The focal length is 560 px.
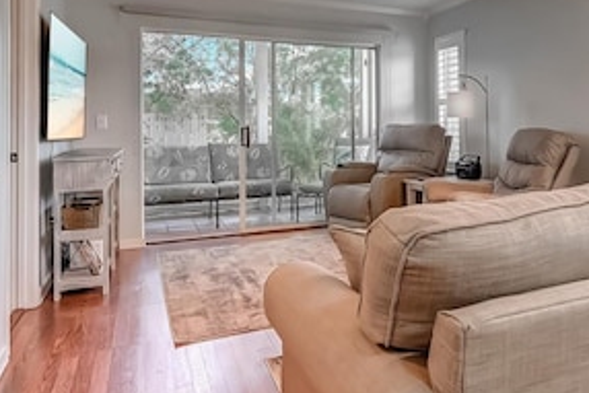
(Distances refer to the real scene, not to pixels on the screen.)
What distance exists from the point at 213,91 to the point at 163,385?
141 inches

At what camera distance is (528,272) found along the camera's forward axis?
100cm

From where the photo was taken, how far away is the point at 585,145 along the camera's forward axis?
12.4ft

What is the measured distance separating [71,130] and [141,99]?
1130 millimetres

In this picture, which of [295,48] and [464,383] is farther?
[295,48]

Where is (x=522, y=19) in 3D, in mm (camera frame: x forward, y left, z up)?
(4413, -1971, 1542)

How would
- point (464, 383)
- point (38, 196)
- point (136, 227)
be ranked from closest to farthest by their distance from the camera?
point (464, 383) < point (38, 196) < point (136, 227)

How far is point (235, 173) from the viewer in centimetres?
587

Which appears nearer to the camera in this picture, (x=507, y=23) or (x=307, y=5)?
(x=507, y=23)

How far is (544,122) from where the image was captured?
4243 millimetres

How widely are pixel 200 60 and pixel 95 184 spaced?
2.08m

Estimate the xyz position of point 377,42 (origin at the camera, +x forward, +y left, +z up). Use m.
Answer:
(5.92, -0.92, 1.70)

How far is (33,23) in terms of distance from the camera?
3743mm

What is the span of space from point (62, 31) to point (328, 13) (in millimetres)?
2712

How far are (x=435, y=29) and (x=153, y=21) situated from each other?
9.40 ft

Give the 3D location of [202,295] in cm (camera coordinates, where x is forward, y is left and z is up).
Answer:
(390, 52, -60)

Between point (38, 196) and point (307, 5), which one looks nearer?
point (38, 196)

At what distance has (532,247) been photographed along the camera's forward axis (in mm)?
996

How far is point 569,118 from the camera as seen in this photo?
3928mm

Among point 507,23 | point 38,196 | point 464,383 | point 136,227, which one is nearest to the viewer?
point 464,383

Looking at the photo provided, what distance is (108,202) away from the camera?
430 centimetres

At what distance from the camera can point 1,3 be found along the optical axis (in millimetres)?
2795

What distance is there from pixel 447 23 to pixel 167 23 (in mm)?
2775
